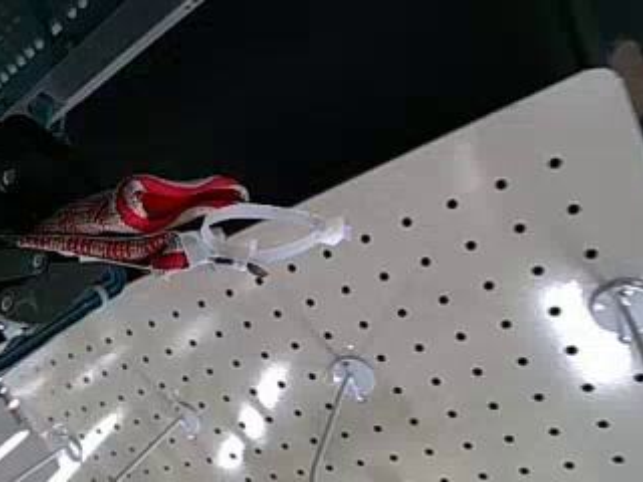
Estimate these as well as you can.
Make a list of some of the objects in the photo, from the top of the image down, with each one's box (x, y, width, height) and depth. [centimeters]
- metal pegboard hook: [309, 355, 67, 127], 32.3 cm
- metal pegboard hook: [111, 402, 90, 80], 39.7 cm

